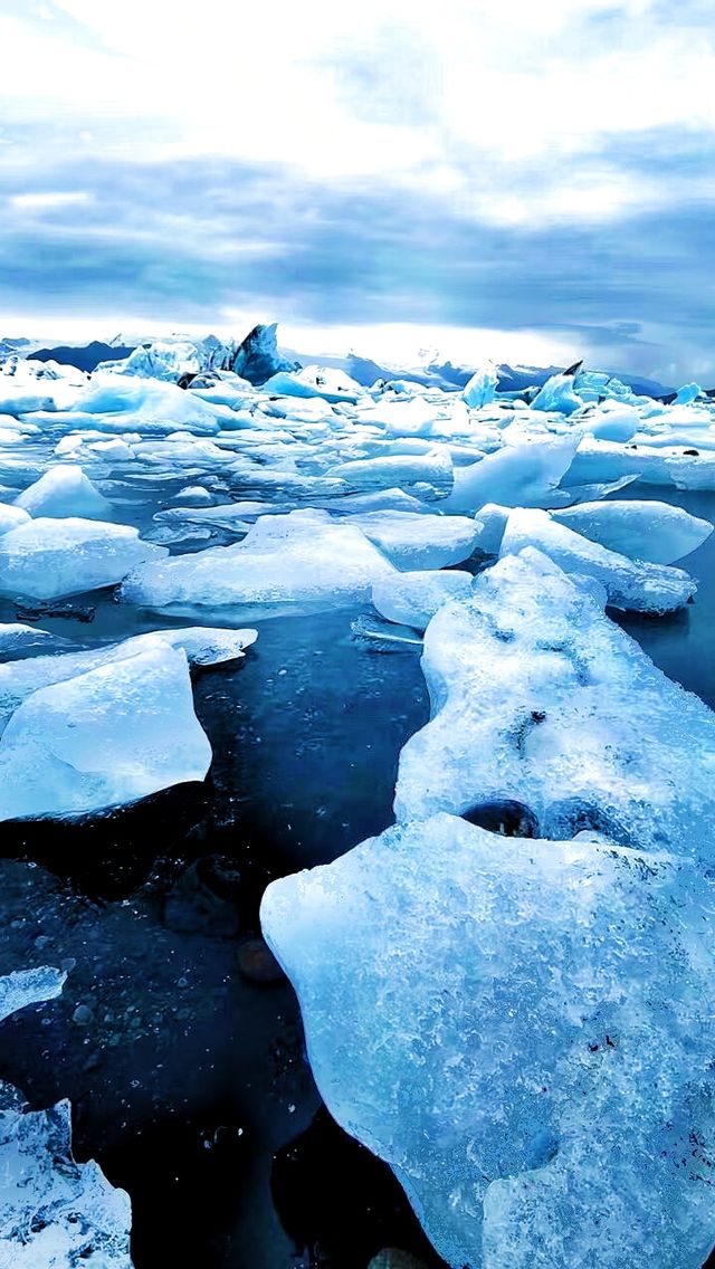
Can you tell how much farther the camera is from the ice chunk at (268,568) than from the dark rock at (205,898)? No need to be exact. Answer in a sentence.
Answer:
The ice chunk at (268,568) sits 2.3 meters further back.
how far away is the ice chunk at (268,568) from the dark rock at (205,898)
No need to be exact. Tell me briefly.
Answer:
Roughly 2.6 meters in a straight line.
Let me know whether the surface at (130,1032) is farther from the camera than 0.9 meters. (yes/no)
Answer:
yes
If you measured straight from the surface at (232,871) to the surface at (476,764) with a ruler, what would you get? No need to be exact. Tell me briefly.
Answer:
Looks like 0.8 meters.
what is distance between the surface at (130,1032) and the surface at (249,944)
No need to be exact. Answer in a sentence.
Answer:
It's about 0.4 meters.
Quick sanity check: the surface at (232,871) more than 1 meter out from the camera? (yes/no)
Answer:
yes
